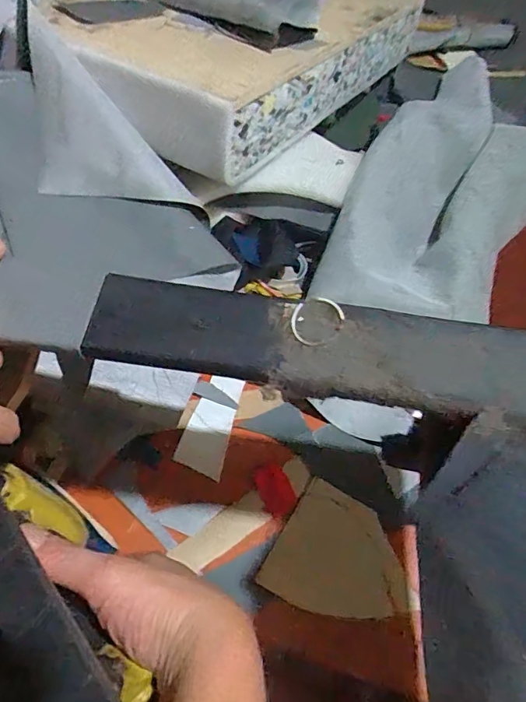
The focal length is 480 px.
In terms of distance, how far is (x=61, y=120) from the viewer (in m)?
0.520

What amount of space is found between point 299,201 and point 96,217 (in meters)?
0.260

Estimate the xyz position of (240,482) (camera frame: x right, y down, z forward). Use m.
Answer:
(-0.024, 0.136, 0.500)

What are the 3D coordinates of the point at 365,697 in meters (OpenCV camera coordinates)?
(0.085, 0.289, 0.404)

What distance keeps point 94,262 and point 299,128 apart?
1.087 feet

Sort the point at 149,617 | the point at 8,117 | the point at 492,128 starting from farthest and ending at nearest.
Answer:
the point at 492,128 > the point at 8,117 > the point at 149,617

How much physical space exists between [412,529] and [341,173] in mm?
471

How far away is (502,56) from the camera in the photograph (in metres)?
1.038

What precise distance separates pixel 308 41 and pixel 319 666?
69.7 cm

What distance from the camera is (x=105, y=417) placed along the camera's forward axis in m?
0.497

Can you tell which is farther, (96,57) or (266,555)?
(96,57)

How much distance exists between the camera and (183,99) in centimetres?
50.5

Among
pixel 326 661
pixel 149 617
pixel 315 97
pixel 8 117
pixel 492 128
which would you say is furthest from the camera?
pixel 492 128

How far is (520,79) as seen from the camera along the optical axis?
35.28 inches

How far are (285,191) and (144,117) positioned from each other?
195mm

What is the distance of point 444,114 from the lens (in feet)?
2.511

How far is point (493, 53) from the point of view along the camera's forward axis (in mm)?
1044

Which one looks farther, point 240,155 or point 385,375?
point 240,155

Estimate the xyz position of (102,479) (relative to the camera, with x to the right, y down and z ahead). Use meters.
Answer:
(-0.161, 0.129, 0.485)

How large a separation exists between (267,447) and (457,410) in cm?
28.4

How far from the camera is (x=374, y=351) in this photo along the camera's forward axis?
265 mm

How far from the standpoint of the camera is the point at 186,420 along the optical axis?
53.2cm

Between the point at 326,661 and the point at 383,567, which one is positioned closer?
the point at 326,661
